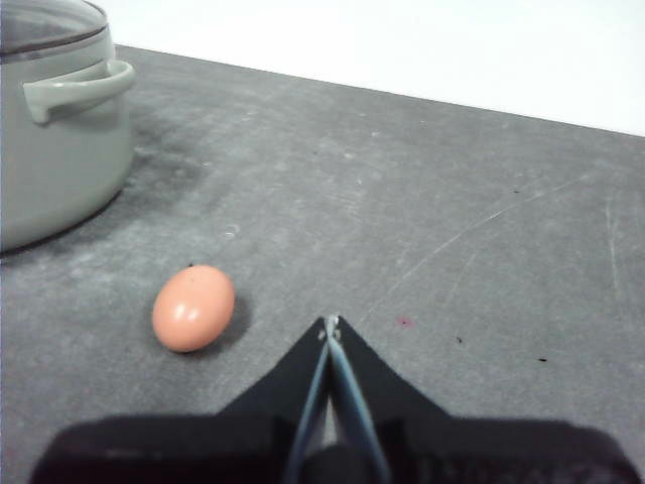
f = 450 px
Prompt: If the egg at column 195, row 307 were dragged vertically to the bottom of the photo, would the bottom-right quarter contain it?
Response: No.

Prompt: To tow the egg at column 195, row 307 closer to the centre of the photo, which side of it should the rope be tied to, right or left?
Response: Right.

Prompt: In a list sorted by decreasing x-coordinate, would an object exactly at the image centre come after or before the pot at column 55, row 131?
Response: Before.

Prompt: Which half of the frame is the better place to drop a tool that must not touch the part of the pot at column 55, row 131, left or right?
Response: Right.

